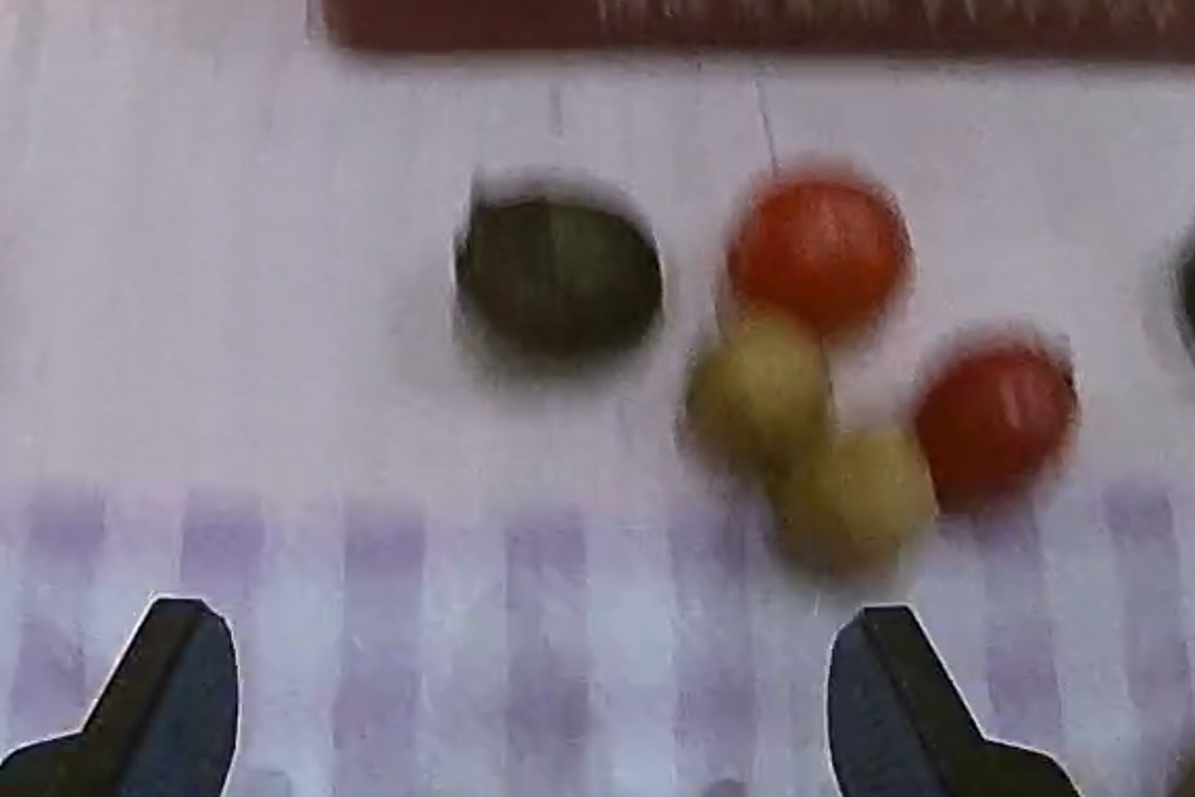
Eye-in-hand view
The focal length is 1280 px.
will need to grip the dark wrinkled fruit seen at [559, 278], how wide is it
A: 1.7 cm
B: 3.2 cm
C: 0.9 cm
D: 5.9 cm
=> B
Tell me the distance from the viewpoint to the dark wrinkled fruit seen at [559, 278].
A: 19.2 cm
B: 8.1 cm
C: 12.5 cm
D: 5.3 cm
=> A
